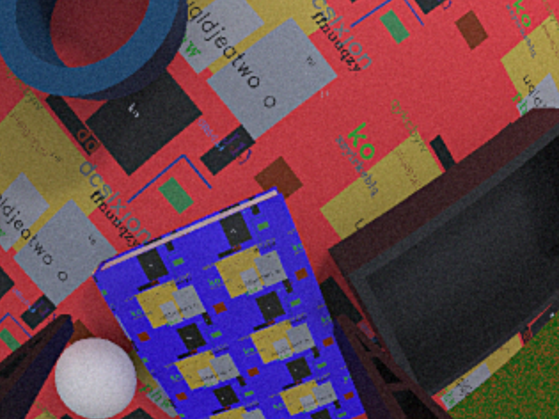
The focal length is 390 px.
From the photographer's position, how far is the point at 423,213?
0.23 metres

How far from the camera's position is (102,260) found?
23.8 centimetres

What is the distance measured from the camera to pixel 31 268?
9.09 inches

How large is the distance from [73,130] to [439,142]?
9.52 inches

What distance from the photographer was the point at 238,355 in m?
0.24

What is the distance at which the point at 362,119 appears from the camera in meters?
0.24

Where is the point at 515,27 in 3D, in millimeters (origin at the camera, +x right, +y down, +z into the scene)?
(187, -140, 245)

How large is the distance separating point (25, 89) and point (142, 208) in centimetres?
11.3

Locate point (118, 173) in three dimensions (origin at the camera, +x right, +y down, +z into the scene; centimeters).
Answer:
(-10.0, -2.3, 22.8)

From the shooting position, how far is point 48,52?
19.1 cm

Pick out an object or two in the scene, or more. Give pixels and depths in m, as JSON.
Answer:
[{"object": "tray", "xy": [478, 249], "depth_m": 0.274}, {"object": "ball", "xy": [94, 379], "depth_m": 0.202}, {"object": "book", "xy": [233, 329], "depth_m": 0.235}]

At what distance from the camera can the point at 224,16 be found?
0.22 m

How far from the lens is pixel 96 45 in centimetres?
20.8
